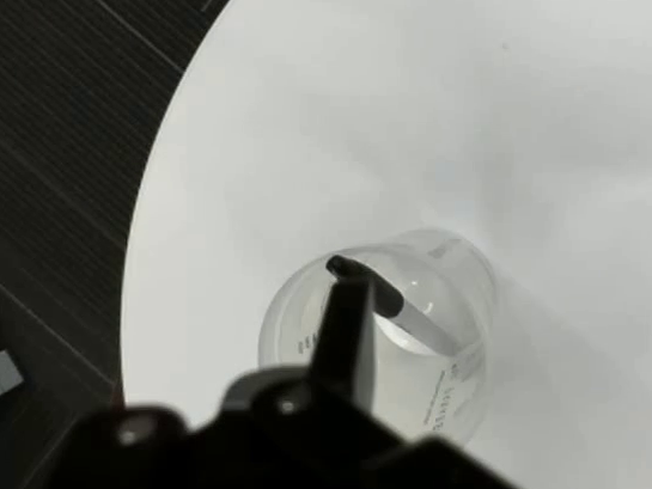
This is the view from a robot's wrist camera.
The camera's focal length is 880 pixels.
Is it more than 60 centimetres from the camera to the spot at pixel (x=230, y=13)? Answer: no
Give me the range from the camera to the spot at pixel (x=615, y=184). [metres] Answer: 0.402 metres or so.
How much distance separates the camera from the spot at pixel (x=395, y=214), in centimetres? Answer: Roughly 44.0 centimetres from the viewpoint.
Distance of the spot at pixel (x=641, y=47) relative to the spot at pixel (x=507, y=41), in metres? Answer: Roughly 0.062 metres in a straight line.
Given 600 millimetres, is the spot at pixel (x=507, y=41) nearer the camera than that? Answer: yes
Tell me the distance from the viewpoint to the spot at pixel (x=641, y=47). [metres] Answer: 0.385 metres or so.
